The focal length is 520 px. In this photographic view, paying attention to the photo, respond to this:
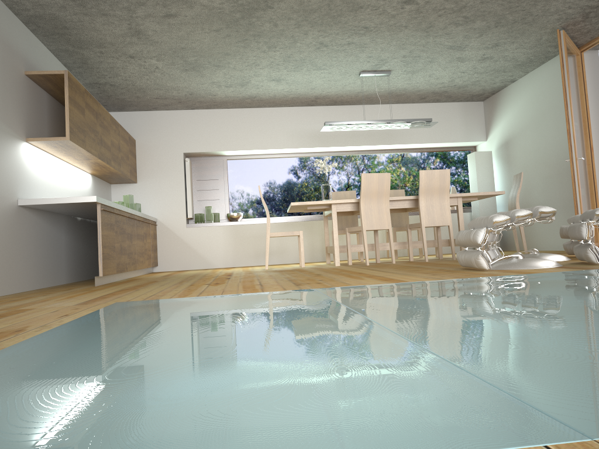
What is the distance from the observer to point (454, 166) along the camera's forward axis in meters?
8.83

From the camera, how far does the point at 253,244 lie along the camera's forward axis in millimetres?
7928

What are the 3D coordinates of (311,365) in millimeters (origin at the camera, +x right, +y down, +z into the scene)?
(25, 324, 1072)

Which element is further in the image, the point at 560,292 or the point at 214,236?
the point at 214,236

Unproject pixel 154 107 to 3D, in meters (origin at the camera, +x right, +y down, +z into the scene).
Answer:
(-2.17, -1.51, 7.76)

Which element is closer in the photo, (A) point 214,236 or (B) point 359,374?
(B) point 359,374

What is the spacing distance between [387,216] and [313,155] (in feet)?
9.73

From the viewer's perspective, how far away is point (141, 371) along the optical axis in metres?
1.11

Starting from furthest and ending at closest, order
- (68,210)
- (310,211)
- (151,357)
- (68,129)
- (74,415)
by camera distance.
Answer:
(310,211) → (68,210) → (68,129) → (151,357) → (74,415)

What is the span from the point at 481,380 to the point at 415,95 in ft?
24.4

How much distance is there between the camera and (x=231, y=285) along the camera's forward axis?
3.71m

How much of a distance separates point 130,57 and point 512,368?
565 cm

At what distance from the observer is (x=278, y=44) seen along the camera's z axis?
18.5ft

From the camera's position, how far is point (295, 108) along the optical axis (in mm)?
8168

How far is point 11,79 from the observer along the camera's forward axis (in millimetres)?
4476

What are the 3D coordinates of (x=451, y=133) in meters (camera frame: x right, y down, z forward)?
(2.47, -1.22, 8.42)

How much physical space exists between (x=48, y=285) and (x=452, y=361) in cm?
491

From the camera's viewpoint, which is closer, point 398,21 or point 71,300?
point 71,300

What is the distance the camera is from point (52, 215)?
5287 millimetres

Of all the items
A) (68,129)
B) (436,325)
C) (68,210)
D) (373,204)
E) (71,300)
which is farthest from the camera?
(373,204)

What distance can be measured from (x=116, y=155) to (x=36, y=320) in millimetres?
4637

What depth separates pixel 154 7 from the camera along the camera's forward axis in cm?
463

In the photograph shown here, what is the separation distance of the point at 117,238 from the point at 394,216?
13.1 ft
